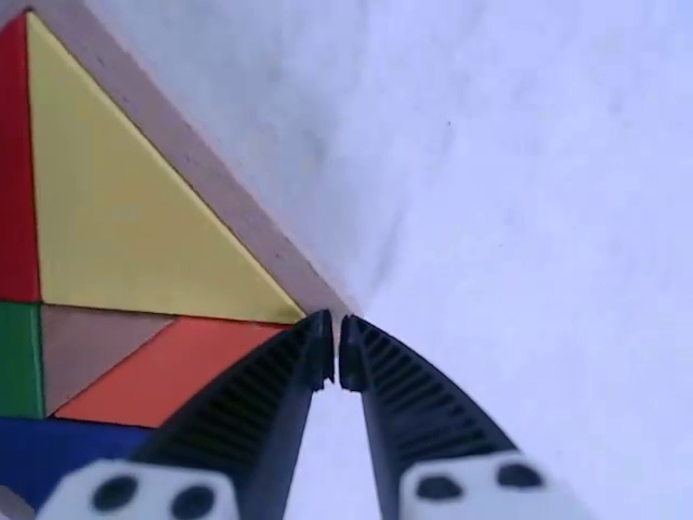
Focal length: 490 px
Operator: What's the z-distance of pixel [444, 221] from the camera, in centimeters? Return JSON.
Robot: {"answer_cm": 12.9}
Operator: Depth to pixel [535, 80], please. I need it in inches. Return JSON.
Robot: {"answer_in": 4.6}
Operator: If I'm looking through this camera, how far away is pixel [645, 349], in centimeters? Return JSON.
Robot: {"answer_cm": 14.4}
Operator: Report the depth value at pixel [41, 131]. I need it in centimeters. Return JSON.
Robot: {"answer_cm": 11.6}
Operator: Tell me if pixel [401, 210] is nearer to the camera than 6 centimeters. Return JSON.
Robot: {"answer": false}
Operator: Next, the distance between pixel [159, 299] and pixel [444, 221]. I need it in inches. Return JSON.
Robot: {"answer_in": 3.0}
